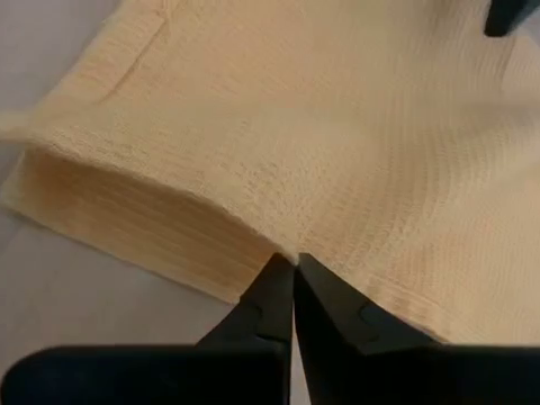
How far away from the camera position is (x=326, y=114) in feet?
0.54

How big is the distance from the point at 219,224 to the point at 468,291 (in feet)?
0.42

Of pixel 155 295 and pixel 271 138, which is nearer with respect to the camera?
pixel 155 295

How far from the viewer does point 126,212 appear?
0.12m

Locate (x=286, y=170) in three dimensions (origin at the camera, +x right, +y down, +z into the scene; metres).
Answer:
(0.006, -0.012, 0.142)

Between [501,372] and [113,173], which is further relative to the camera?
[113,173]

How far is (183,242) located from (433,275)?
0.11 meters

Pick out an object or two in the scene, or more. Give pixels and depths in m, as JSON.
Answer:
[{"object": "cloth", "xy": [270, 214], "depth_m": 0.134}]

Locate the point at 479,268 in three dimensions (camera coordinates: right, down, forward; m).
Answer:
(0.106, 0.033, 0.186)

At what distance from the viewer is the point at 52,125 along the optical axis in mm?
105

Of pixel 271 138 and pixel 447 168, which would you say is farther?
pixel 447 168

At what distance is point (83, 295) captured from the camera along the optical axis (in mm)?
107

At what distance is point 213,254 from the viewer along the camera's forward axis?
12.7cm

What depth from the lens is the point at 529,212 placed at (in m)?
0.22

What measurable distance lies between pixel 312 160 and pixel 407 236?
52 mm

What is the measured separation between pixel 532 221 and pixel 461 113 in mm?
79

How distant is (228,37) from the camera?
14.7 centimetres

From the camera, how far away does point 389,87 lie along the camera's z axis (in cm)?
18.7
